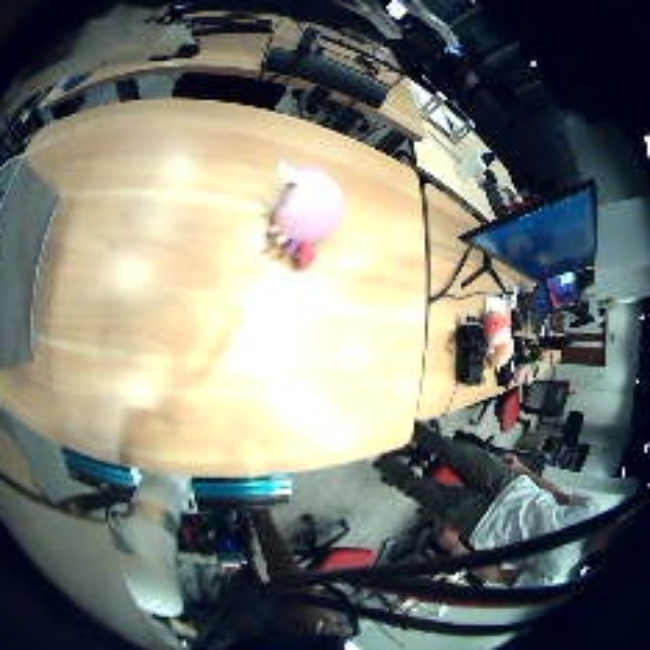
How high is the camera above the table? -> 0.342 m
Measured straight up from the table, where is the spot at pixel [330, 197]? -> 0.087 m
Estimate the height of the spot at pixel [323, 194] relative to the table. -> 0.089 m
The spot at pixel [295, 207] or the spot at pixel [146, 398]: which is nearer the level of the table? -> The spot at pixel [146, 398]
